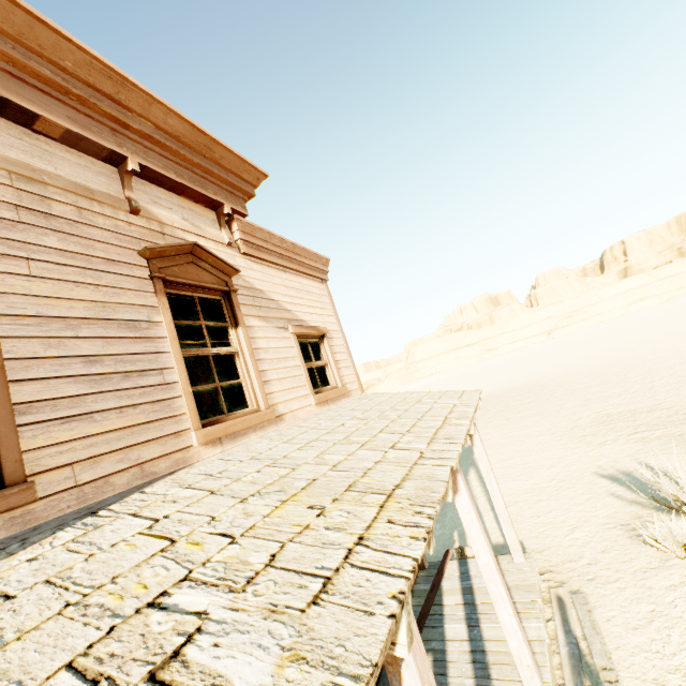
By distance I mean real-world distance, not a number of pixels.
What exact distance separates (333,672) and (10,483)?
7.66 feet

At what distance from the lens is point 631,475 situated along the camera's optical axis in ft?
27.4

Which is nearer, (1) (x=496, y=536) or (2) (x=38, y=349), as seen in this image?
(2) (x=38, y=349)

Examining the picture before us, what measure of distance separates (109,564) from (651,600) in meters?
6.82

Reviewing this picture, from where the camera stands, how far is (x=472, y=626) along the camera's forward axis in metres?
4.88

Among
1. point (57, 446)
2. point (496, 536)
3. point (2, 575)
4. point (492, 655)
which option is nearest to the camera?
point (2, 575)

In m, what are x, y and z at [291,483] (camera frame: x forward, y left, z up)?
(2.54, 0.38, -1.04)

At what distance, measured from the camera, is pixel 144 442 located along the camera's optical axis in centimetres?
296

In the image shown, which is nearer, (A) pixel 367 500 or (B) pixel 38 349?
(A) pixel 367 500

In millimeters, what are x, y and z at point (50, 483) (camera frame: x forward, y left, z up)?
(2324, 1979, -955)

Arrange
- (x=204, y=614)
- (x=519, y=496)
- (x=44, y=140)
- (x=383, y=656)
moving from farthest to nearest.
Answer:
(x=519, y=496)
(x=44, y=140)
(x=204, y=614)
(x=383, y=656)

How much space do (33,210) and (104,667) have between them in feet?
10.8

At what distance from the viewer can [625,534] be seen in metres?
6.36

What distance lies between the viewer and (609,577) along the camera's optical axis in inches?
216

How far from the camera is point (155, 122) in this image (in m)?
3.91

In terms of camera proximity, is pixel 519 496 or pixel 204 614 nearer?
pixel 204 614

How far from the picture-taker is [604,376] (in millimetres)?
20766

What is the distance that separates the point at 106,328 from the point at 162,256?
115 cm

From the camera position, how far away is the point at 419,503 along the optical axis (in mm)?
2047

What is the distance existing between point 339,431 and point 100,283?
286 cm

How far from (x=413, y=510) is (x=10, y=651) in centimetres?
173

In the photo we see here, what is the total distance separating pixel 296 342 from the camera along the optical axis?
566 centimetres

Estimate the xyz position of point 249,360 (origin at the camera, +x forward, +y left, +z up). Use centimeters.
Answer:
(452, 123, -23)
